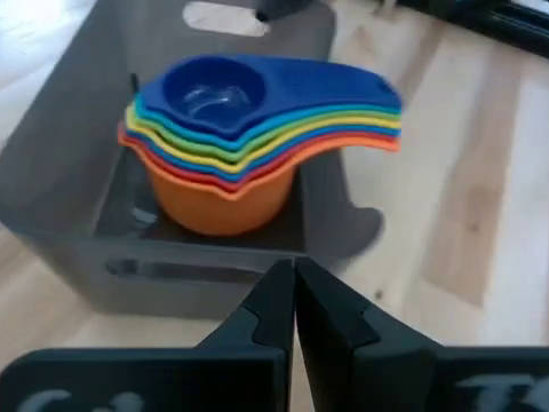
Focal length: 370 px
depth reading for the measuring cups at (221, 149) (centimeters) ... 17.6
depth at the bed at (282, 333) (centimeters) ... Not in this picture
